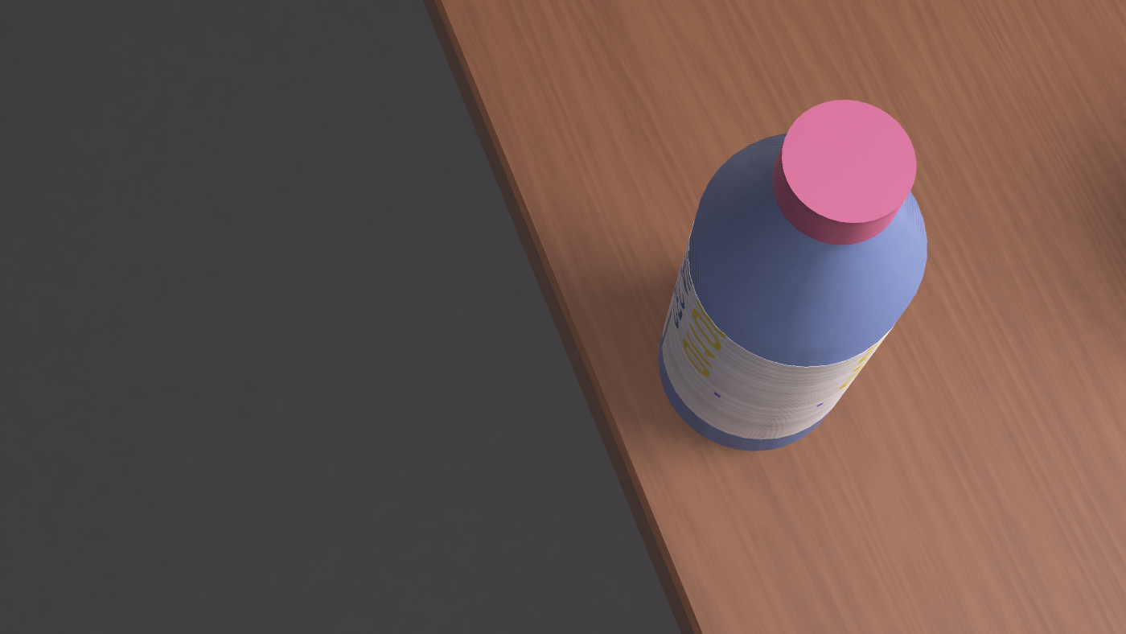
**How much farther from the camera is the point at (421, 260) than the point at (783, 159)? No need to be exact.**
The point at (421, 260) is 0.98 metres farther back.

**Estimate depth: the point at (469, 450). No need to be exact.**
Around 1.26 metres.

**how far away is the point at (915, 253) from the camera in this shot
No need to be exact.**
Estimated at 0.36 metres.

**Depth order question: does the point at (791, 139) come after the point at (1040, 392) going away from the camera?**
No

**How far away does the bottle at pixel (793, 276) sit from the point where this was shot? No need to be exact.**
Close to 0.35 metres.

